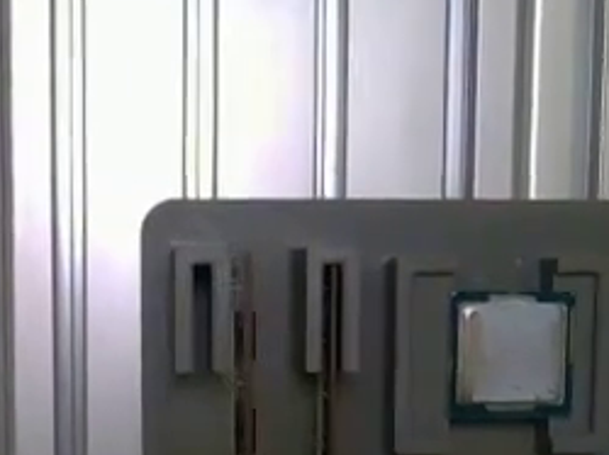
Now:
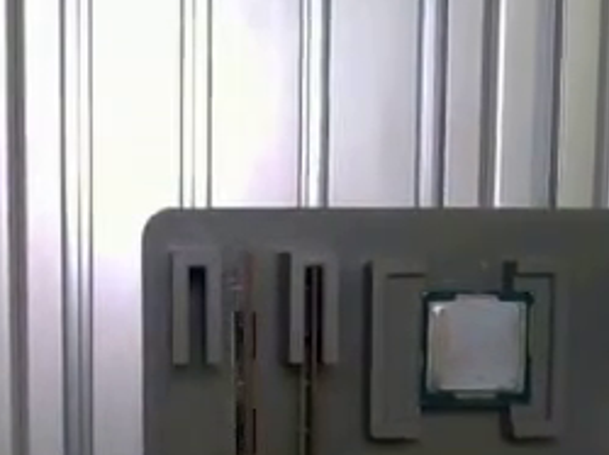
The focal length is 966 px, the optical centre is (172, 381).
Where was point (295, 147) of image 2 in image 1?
[310, 133]
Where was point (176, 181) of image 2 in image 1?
[179, 170]
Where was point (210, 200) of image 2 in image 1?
[216, 191]
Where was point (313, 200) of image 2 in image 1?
[329, 191]
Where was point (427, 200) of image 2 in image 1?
[454, 191]
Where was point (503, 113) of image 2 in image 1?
[539, 94]
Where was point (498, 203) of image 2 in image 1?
[533, 194]
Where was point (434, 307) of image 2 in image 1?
[465, 309]
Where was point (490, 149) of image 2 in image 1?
[526, 135]
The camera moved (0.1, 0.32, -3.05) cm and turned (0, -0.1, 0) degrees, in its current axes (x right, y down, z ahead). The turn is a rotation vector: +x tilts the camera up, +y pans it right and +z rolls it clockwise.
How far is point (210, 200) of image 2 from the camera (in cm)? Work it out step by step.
In image 1: (216, 191)
Lens distortion: small
Without the rotation = (216, 191) rotated by (0, 0.1, 0) degrees = (218, 191)
Shift in y = 191 - 200 = -9 px, too small to triangulate
Estimated depth ≈ 31.8 cm
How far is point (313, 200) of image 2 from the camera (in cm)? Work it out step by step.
In image 1: (329, 191)
Lens distortion: small
Without the rotation = (329, 191) rotated by (0, 0.1, 0) degrees = (331, 191)
Shift in x = 331 - 313 = 18 px
Pixels from centre = 331 - 172 = 159 px
Depth = (focal length × move right - pixels from centre × move ahead) / shift = (966 × 0.1 - 159 × (-3.05)) / 18 = (96.6 - (-484.95)) / 18 = 581.55 / 18 = 32.3 cm
